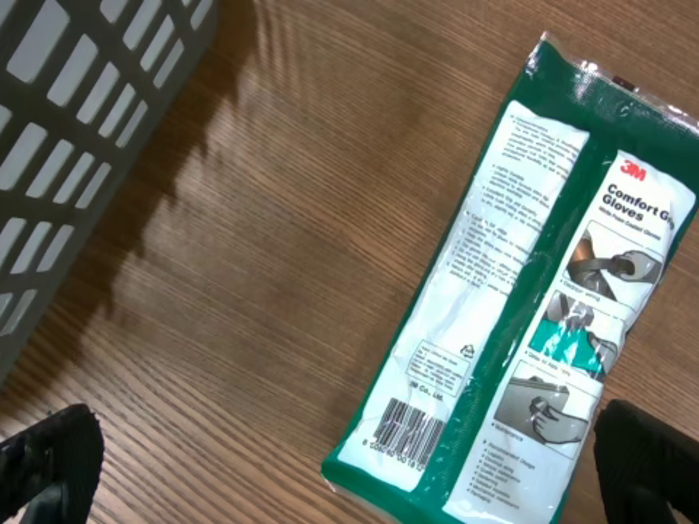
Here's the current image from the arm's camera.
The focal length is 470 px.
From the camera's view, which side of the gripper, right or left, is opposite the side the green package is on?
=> left
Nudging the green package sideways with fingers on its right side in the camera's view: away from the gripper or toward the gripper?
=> toward the gripper
